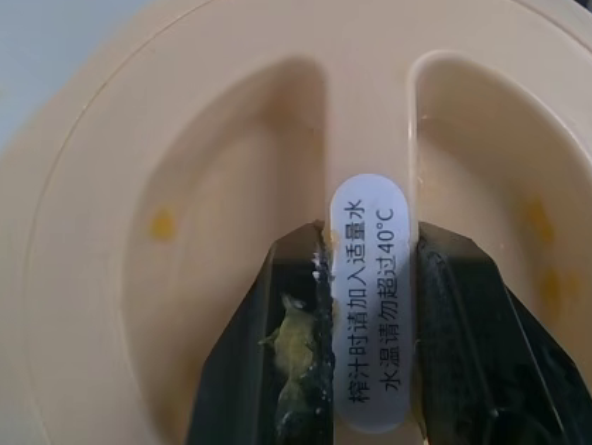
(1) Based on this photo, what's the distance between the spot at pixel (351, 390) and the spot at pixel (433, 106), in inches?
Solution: 2.3 in
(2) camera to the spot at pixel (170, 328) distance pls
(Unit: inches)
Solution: 4.1 in
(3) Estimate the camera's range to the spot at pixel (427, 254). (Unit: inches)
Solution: 3.3 in
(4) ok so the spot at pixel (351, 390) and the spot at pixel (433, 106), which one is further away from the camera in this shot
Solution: the spot at pixel (433, 106)
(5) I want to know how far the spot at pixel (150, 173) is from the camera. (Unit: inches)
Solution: 3.9 in
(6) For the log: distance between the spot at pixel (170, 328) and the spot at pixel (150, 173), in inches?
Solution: 1.1 in
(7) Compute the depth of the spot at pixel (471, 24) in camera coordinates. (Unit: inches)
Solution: 4.1 in
